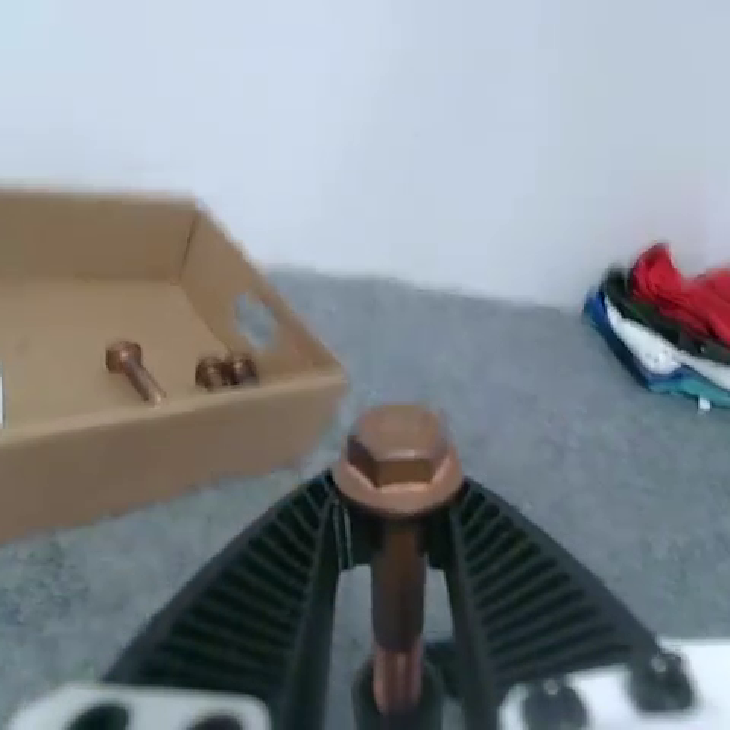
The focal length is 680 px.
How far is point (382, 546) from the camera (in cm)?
11.7
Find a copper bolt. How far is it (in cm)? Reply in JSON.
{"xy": [125, 361], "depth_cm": 38.5}
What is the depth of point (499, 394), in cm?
56.6
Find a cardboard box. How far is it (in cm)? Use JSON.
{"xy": [61, 274], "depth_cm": 43.1}
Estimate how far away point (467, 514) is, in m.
0.108
